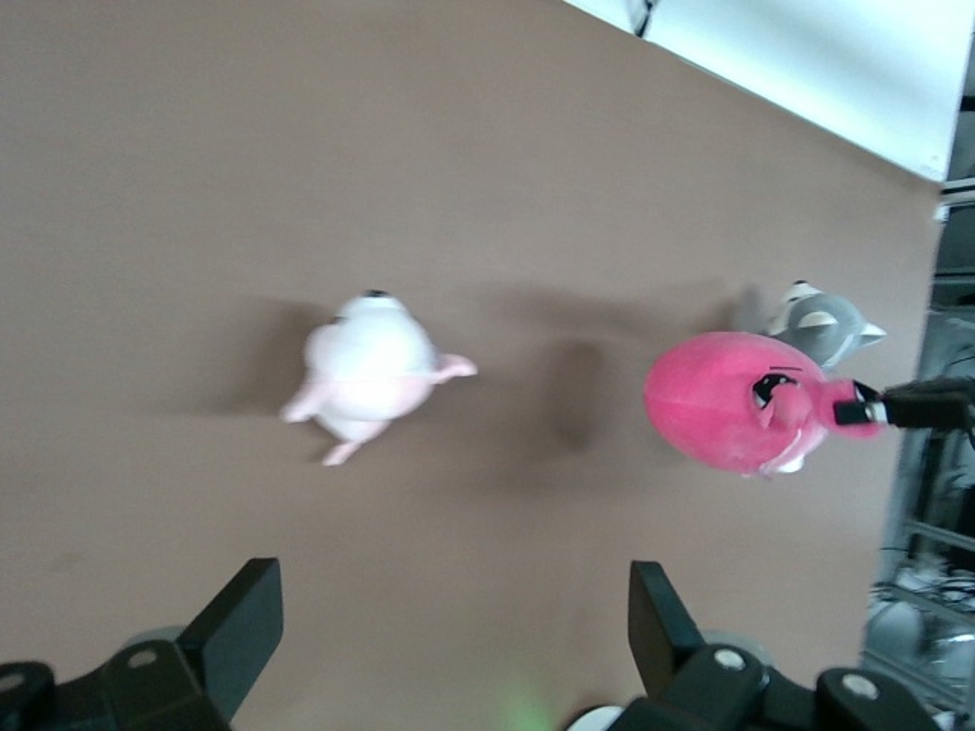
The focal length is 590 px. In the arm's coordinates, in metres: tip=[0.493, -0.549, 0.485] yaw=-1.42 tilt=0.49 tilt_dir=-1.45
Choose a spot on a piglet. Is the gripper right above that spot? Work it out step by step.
Piglet: pixel (366, 375)
Where the gripper would land: (253, 395)
Error right in the picture ≈ 0.070 m
Error up in the picture ≈ 0.029 m
Picture right, in the arm's axes = (cos(yaw), sin(yaw)) = (cos(-1.42), sin(-1.42)) = (0.150, -0.989)
Picture up, in the arm's axes = (-sin(yaw), cos(yaw)) = (0.989, 0.150)
Move = error right * picture right + error up * picture up = 0.070 * (0.150, -0.989) + 0.029 * (0.989, 0.150) = (0.039, -0.065) m
Target = tip + move = (0.493, -0.549) + (0.039, -0.065) = (0.532, -0.614) m
Length of the move = sqrt(0.039^2 + (-0.065)^2) = 0.076 m
Lined up (within 0.02 m)? 0.076 >= 0.02, so no
